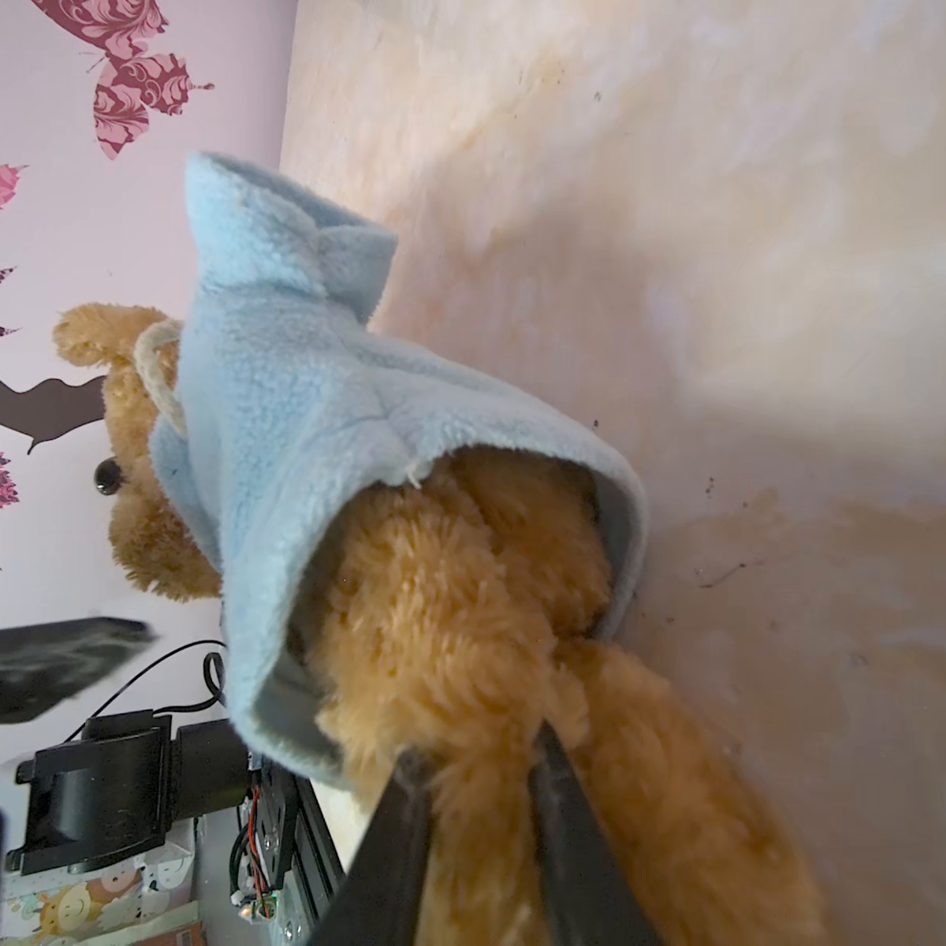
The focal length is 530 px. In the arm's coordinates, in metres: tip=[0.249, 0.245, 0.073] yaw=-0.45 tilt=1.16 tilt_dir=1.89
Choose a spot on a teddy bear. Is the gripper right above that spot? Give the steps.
Teddy bear: pixel (464, 590)
Where the gripper would land: (473, 751)
Error right in the picture ≈ 0.008 m
Error up in the picture ≈ 0.026 m
Picture right, in the arm's axes = (cos(yaw), sin(yaw)) = (cos(-0.45), sin(-0.45)) = (0.900, -0.435)
Picture up, in the arm's axes = (-sin(yaw), cos(yaw)) = (0.435, 0.900)
Move = error right × picture right + error up × picture up = 0.008 × (0.900, -0.435) + 0.026 × (0.435, 0.900) = (0.019, 0.020) m
Goal = tip + move = (0.249, 0.245) + (0.019, 0.020) = (0.268, 0.265) m
Length of the move = √(0.019² + 0.020²) = 0.028 m
Lined up (within 0.02 m)? 0.028 ≥ 0.02, so no
